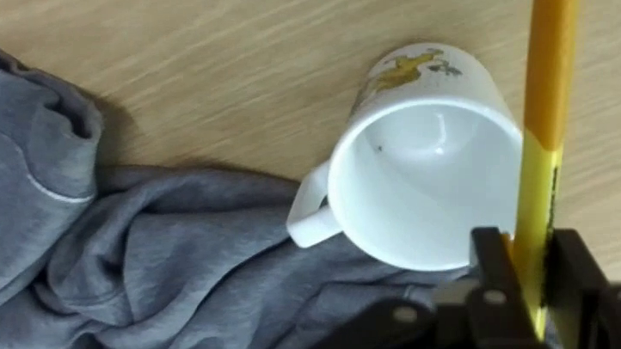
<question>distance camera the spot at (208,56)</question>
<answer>I'd estimate 350 mm.</answer>
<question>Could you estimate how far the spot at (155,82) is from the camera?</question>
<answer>Approximately 364 mm.</answer>
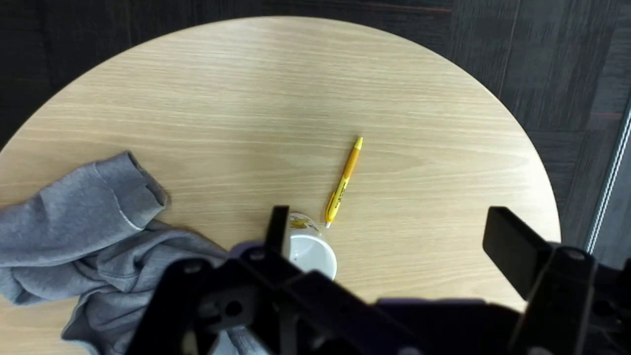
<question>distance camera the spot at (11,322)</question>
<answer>I'd estimate 495 mm.</answer>
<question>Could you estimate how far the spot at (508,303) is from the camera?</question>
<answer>Approximately 628 mm.</answer>
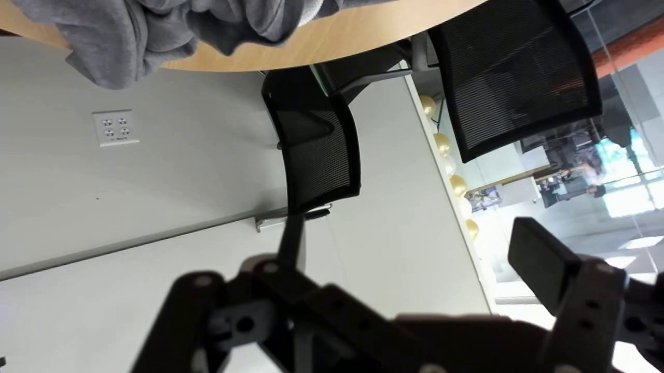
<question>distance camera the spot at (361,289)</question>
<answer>I'd estimate 1593 mm.</answer>
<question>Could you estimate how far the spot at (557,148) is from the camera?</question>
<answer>Approximately 3474 mm.</answer>
